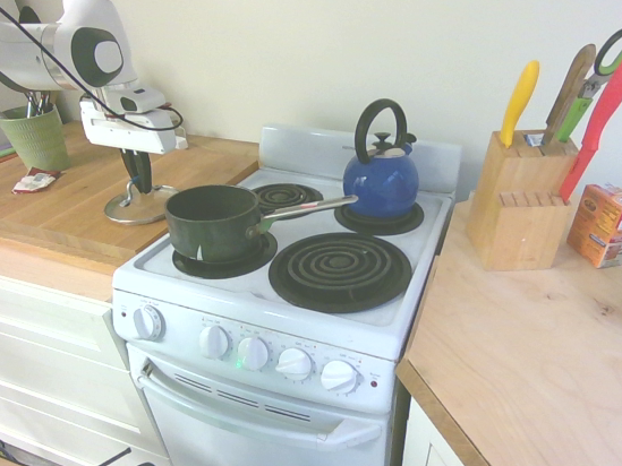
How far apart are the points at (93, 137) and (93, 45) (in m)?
0.247
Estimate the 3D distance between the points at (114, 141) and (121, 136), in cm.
2.6
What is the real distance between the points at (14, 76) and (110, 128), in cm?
17.6
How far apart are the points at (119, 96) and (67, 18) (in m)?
0.130
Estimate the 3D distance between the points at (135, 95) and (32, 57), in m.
0.154
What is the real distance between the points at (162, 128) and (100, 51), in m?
0.153
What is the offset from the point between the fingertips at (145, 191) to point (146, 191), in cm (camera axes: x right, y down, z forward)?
0.7, 0.2, -1.1
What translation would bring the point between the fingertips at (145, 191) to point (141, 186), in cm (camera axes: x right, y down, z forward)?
-0.1, -0.8, -1.9
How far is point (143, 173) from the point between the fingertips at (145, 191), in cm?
4.9
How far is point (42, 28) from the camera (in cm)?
65.0
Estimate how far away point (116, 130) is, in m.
0.829
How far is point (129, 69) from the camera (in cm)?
77.5
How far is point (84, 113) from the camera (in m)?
0.839
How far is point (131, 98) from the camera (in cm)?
75.9
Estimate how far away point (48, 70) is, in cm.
65.9
